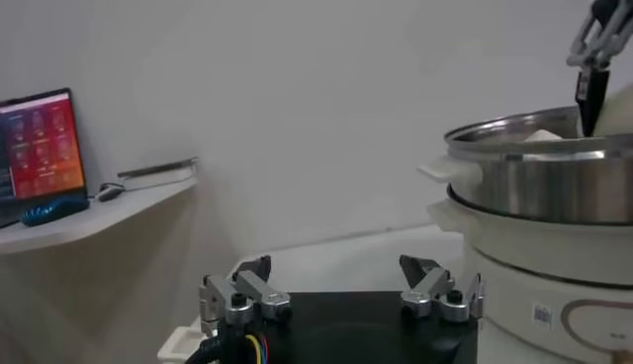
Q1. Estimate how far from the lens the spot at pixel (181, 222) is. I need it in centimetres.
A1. Around 76.8 cm

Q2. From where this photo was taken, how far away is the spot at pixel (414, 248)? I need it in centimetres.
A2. Around 63.1 cm

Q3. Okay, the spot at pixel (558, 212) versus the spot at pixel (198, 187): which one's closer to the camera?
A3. The spot at pixel (558, 212)

